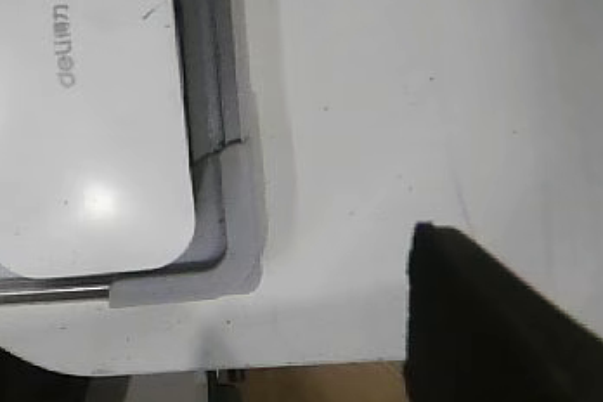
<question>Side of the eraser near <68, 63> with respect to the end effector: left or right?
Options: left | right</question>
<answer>left</answer>
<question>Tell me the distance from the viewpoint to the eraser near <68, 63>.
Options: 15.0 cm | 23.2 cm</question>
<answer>23.2 cm</answer>
